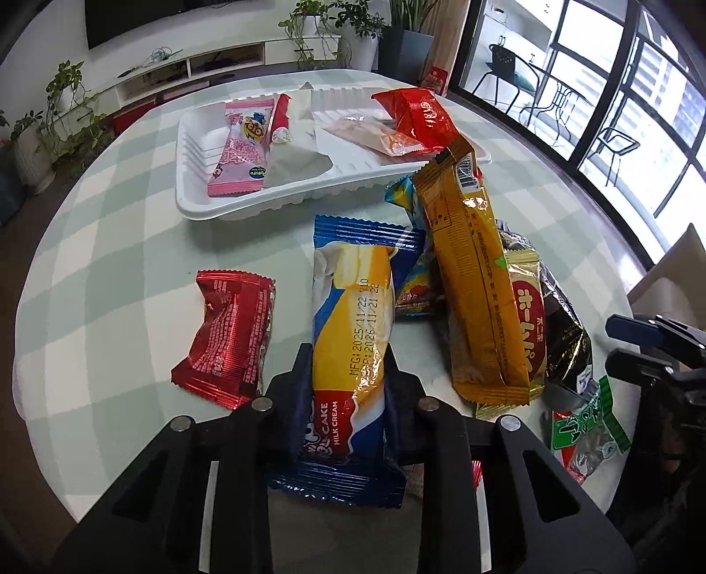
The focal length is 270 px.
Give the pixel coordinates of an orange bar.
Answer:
(472, 283)

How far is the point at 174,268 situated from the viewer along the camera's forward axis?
16.9cm

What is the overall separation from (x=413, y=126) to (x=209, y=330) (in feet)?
0.91

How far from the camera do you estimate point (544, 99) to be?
77.07 inches

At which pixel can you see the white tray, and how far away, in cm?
(212, 208), 15.3 cm

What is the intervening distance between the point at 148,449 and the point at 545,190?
45.9cm

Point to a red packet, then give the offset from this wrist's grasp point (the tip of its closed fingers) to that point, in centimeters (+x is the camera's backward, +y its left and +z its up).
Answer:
(419, 117), offset (-12.7, -8.5, 22.0)

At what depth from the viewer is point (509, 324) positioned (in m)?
0.11

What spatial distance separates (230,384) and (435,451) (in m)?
0.11

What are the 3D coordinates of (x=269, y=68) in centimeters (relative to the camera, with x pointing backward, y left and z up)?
(-157.5, 58.2, 167.0)

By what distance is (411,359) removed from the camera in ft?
0.50

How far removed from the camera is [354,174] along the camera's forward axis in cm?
18.6

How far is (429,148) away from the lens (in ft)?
0.84

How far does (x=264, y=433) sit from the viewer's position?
0.07m

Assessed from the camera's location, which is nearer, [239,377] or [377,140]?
[239,377]

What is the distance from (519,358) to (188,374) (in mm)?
165

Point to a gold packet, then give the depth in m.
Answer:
[527,327], 0.127 m

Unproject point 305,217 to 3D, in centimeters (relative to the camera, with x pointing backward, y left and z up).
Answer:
(-20.6, 3.0, 5.0)

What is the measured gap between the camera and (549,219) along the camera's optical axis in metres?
0.26

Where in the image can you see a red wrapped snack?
(227, 338)

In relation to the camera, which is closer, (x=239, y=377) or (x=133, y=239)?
(x=239, y=377)

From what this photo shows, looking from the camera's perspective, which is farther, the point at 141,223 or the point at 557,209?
the point at 557,209

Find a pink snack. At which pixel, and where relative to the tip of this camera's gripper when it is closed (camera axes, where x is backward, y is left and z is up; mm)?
(241, 150), offset (-75, 90, 149)
